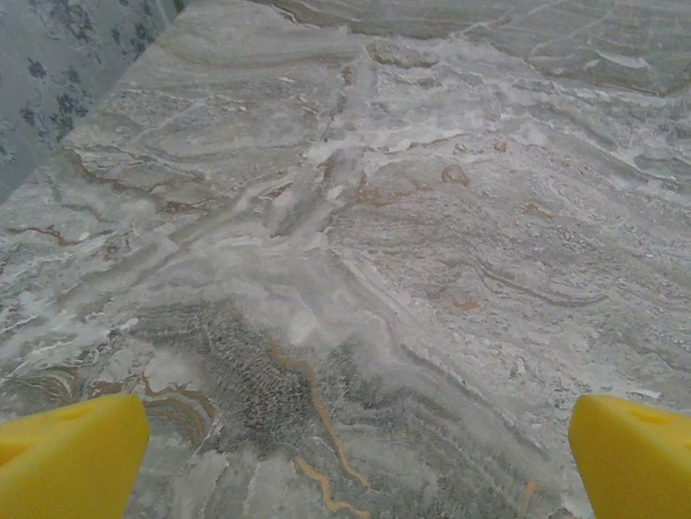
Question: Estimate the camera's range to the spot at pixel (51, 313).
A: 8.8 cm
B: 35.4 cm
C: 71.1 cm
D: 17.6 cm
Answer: D

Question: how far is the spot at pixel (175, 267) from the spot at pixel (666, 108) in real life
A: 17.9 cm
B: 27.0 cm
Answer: B

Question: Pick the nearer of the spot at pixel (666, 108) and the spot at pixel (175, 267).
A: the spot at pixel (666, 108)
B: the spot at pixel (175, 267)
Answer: B

